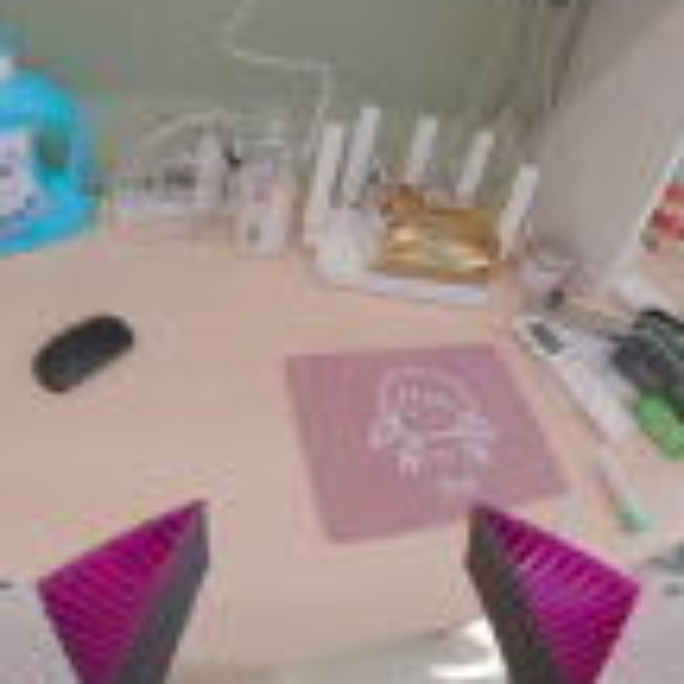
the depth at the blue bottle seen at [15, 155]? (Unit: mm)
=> 510 mm
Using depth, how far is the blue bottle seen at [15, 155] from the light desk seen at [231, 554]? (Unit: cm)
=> 47.1 cm
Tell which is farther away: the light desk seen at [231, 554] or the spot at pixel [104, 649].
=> the light desk seen at [231, 554]
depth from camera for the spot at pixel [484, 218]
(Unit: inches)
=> 24.5 in
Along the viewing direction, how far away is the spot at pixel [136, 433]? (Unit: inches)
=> 18.8 in
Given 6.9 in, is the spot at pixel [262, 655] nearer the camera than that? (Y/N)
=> N
